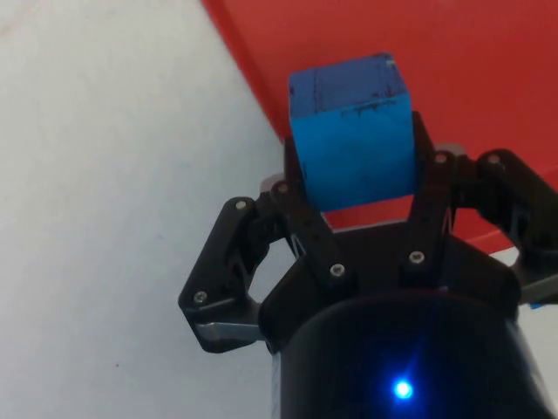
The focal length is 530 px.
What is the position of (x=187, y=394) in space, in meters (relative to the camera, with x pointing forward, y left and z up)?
(0.564, 0.098, -0.186)

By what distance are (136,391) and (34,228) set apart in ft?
0.713

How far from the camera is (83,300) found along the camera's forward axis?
48.2 cm

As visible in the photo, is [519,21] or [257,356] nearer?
[519,21]

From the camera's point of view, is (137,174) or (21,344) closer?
(137,174)

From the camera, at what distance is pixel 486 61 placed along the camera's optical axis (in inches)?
14.34

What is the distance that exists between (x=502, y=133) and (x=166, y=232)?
0.273 metres

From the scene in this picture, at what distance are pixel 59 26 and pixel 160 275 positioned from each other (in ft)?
0.707

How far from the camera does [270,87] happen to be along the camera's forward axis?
37.1cm

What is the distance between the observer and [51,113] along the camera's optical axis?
1.246ft

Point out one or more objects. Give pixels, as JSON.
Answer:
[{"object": "block", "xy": [350, 131]}]

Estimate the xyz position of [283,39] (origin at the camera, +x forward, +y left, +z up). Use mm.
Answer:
(352, -2, 118)

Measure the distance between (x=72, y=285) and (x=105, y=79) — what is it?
0.644 feet

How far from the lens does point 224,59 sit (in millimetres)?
361

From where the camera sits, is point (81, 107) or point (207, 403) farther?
point (207, 403)

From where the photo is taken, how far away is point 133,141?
39.4cm

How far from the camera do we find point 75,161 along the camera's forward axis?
1.319 ft

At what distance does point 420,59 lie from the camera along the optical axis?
1.189ft
